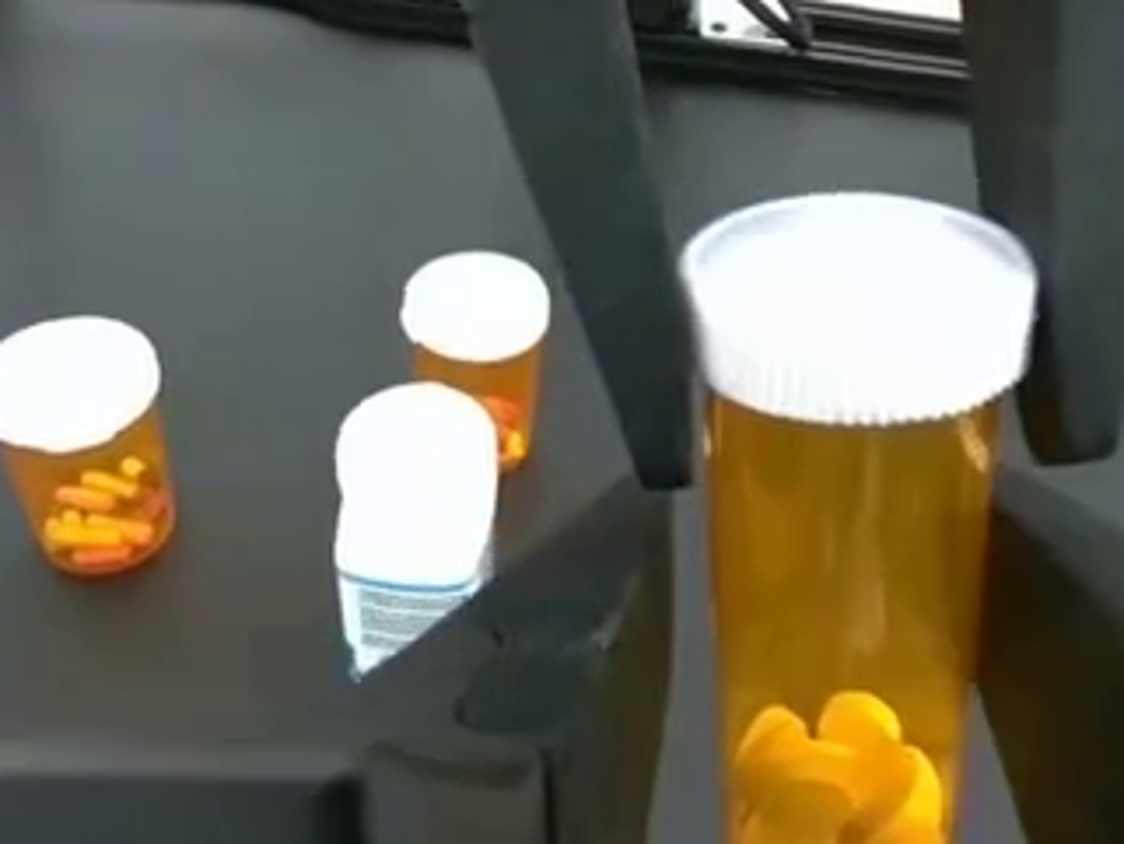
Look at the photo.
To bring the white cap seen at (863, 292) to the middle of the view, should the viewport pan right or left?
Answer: right
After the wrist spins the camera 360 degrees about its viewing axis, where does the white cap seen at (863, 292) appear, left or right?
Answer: right
